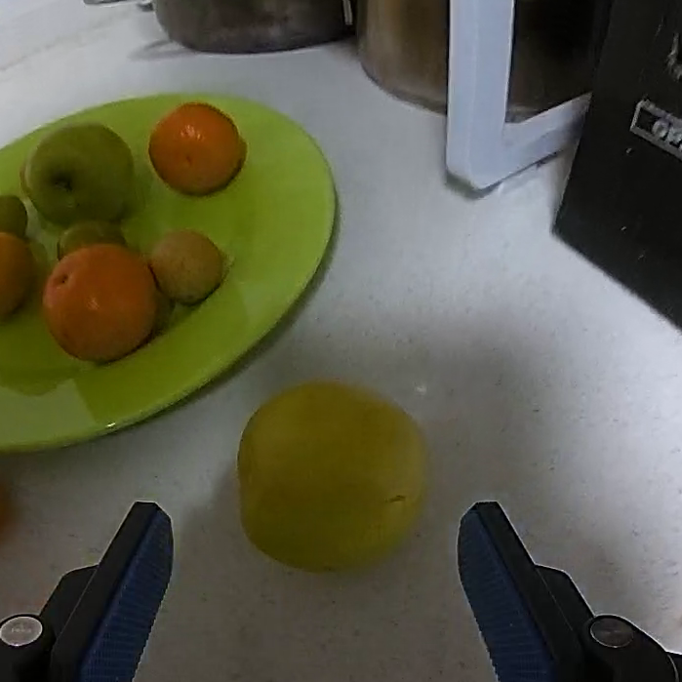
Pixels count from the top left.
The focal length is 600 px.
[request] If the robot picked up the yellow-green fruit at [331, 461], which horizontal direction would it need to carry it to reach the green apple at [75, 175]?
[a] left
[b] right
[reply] [a] left
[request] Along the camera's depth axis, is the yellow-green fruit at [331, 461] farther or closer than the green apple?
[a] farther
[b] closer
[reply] [b] closer
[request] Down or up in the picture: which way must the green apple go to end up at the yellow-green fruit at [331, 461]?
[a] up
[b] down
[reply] [b] down
